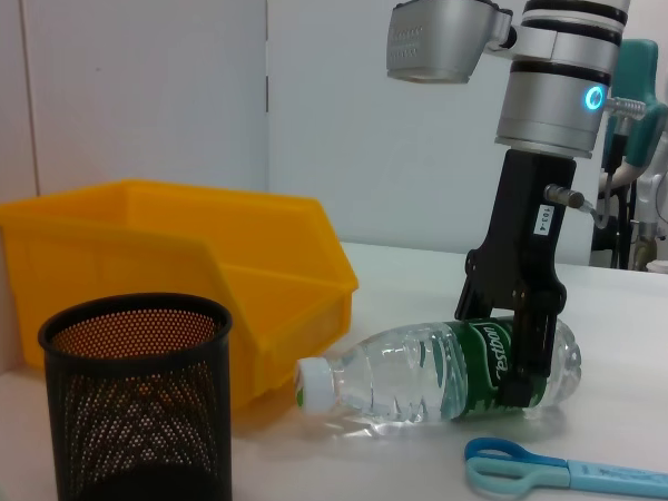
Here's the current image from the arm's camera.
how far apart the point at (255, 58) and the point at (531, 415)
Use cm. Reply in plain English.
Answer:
A string stretched from the point at (255, 58) to the point at (531, 415) would measure 54.2cm.
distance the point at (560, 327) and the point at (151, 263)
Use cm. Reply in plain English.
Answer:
The 3D distance between the point at (560, 327) and the point at (151, 263) comes to 25.5cm.
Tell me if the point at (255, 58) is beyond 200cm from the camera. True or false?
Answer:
False.
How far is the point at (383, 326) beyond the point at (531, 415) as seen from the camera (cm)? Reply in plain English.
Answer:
Subtracting the depth of the point at (531, 415) from that of the point at (383, 326) gives 14.4cm.
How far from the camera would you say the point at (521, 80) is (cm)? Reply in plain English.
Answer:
The point at (521, 80) has a depth from the camera of 37.3cm.
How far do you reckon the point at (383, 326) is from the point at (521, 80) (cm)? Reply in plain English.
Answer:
The distance separating the point at (383, 326) and the point at (521, 80) is roughly 27.0cm.
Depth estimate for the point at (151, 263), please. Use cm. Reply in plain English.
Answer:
In this image, the depth of the point at (151, 263) is roughly 40.3cm.
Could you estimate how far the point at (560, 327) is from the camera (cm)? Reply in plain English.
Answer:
Along the camera's viewing axis, the point at (560, 327) is 43.0cm out.
